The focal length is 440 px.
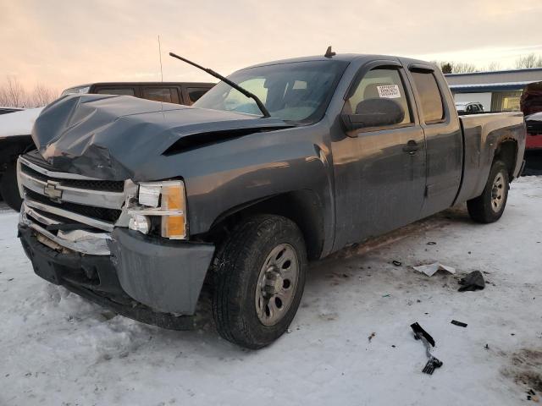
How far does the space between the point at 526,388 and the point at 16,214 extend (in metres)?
6.46

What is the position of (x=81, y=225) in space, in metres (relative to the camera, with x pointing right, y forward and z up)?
(-1.07, 2.48, -0.13)

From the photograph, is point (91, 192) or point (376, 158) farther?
point (376, 158)

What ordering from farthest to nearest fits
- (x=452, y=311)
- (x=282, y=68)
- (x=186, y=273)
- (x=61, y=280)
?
(x=282, y=68) → (x=452, y=311) → (x=61, y=280) → (x=186, y=273)

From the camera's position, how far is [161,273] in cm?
218

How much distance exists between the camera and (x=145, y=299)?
2.26 meters

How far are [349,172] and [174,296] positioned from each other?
1498mm

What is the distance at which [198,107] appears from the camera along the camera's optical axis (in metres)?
3.46

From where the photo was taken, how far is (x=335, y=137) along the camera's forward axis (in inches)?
118

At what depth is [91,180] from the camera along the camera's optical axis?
2412mm

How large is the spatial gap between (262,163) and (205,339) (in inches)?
48.0

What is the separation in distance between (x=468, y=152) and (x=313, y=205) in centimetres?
244

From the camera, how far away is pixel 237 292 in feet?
7.95

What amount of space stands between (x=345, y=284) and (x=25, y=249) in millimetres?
2423

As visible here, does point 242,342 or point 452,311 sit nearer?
point 242,342

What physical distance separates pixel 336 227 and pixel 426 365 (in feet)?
3.40

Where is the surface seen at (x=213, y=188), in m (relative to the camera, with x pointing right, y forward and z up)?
(-0.30, 2.28, 0.08)

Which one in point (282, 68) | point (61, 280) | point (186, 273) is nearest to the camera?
point (186, 273)

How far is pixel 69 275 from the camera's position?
2.63 m

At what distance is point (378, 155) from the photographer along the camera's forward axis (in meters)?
3.31

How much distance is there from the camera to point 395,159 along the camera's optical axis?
11.4 ft

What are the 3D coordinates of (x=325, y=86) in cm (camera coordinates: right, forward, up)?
(40, 324, 86)
